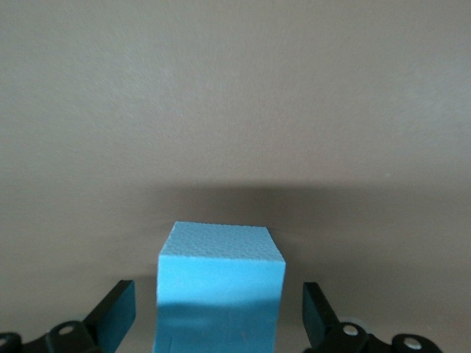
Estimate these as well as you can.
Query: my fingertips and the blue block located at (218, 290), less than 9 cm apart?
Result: Yep.
